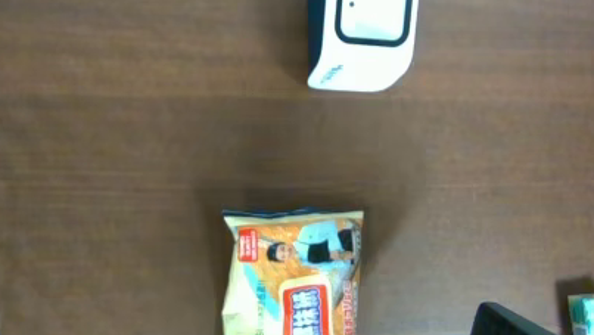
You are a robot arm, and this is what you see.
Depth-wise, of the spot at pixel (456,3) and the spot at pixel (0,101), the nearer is the spot at pixel (0,101).
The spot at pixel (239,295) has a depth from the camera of 16 in.
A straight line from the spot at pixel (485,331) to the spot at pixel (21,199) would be 16 in long.
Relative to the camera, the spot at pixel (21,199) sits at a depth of 15 in.
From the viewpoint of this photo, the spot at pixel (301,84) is 19 in away.
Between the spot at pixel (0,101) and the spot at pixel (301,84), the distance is 11 in.
